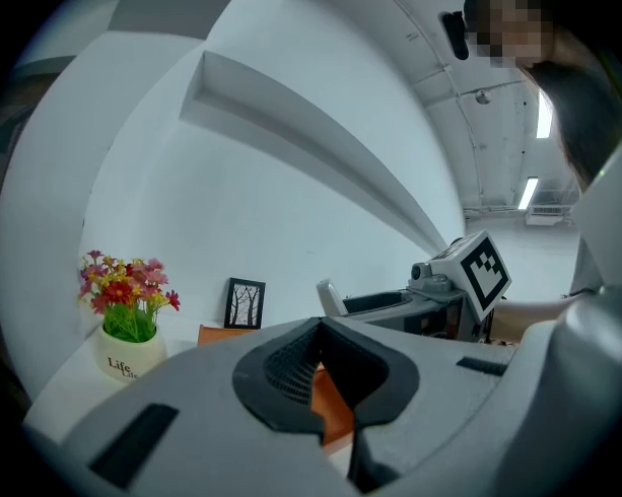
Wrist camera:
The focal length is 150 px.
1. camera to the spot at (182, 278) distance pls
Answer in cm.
The camera is 35.9cm from the spot at (182, 278).
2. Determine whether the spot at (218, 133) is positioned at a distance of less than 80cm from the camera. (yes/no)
Yes
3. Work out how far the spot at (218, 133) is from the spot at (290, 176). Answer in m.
It's about 0.289m.
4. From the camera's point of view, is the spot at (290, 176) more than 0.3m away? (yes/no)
Yes
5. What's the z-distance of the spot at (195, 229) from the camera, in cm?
I'd estimate 37.6cm.
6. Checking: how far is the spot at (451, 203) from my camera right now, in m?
The spot at (451, 203) sits about 1.667m away.
